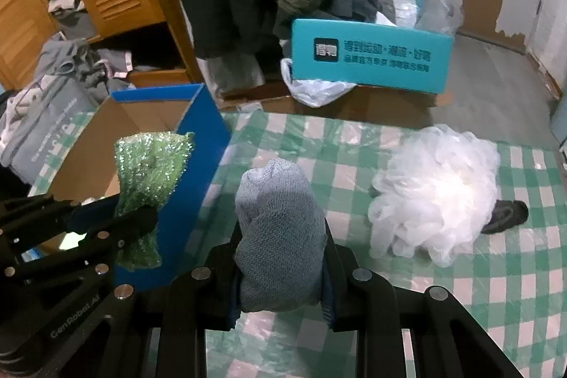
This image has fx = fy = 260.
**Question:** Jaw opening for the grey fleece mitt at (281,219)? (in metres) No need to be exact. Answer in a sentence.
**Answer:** The real-world width of the grey fleece mitt at (281,219) is close to 0.03 metres.

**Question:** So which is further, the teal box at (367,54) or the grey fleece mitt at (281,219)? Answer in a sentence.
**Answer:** Depth comparison of the teal box at (367,54) and the grey fleece mitt at (281,219): the farther is the teal box.

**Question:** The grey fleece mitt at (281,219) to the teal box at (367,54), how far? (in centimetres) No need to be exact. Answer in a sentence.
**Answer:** The Euclidean distance from the grey fleece mitt at (281,219) to the teal box at (367,54) measures 48 centimetres.

